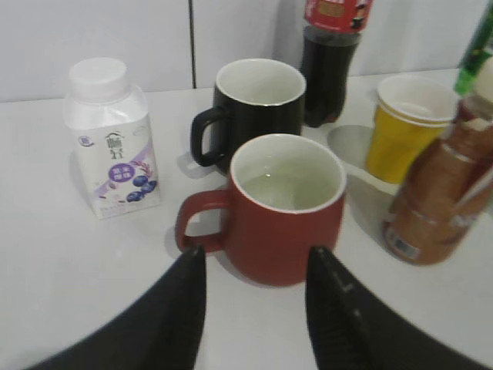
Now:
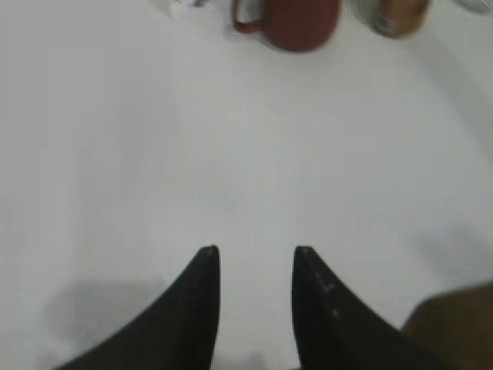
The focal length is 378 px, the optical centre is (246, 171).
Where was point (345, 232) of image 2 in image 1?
out of view
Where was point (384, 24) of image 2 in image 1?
[403, 249]
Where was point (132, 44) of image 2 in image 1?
[22, 264]
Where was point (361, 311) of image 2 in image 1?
on the gripper
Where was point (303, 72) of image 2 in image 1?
[285, 332]
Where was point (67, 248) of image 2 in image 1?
out of view
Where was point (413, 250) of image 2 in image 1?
out of view
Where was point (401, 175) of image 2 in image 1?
out of view
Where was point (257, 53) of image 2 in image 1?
[214, 289]
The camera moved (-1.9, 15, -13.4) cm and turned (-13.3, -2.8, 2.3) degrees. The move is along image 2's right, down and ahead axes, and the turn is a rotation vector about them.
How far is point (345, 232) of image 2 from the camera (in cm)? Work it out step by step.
Same point in image 1: out of view, so can't triangulate
Depth: about 30.0 cm
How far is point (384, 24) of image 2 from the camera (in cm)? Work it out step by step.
Same point in image 1: (403, 249)
Lens distortion: small
With the camera's turn undone = (403, 249) rotated by (13.3, 2.8, -2.3) degrees = (423, 154)
Shift in y = 154 - 24 = 130 px
Pixels from centre = 154 - 171 = -17 px
Depth = (focal length * move down - pixels from centre * move ahead) / shift = (378 * 15 - (-17) * (-13.4)) / 130 = (5670 - 227.8) / 130 = 5442.2 / 130 = 41.9 cm
